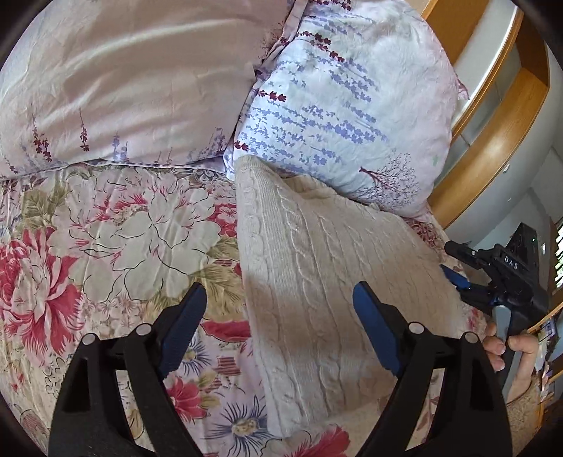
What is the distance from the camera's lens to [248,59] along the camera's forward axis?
17.0cm

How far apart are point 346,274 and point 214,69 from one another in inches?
8.59

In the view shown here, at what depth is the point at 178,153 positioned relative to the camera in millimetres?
197

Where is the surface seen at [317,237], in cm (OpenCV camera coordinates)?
(2.8, 0.6, 16.5)

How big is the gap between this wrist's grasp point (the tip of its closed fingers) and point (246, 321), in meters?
0.046

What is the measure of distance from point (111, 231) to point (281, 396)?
6.76 inches

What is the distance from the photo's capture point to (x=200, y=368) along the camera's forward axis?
11.1cm

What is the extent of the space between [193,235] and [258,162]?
0.097 meters

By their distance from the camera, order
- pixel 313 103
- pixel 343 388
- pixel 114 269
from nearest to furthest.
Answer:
pixel 343 388 → pixel 114 269 → pixel 313 103

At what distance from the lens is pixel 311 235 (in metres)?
0.164

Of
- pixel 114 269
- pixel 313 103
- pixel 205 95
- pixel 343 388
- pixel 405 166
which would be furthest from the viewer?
pixel 405 166

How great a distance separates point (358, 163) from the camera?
0.808ft

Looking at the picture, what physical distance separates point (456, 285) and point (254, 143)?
0.321m

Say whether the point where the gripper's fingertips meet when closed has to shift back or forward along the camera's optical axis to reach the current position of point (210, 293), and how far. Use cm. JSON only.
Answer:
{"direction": "forward", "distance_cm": 2.1}

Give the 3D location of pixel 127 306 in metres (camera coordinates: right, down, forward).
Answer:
(-0.104, 0.052, 0.113)

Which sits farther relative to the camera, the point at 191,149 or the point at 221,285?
the point at 191,149

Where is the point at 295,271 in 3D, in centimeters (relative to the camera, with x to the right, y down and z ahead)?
(1.0, 2.7, 13.5)

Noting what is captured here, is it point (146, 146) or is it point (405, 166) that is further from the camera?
point (405, 166)

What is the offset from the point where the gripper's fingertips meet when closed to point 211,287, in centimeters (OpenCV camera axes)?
(-5.3, 0.9, 2.5)

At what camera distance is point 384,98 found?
0.212m

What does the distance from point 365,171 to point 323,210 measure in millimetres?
103

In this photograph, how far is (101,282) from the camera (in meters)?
0.112

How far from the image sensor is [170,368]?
0.198 feet

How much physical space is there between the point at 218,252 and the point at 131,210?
93 millimetres

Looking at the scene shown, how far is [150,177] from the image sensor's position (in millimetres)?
195

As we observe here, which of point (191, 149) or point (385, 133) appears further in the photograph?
point (385, 133)

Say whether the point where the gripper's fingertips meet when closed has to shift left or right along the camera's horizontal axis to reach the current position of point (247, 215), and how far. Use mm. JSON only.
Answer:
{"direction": "left", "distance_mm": 24}
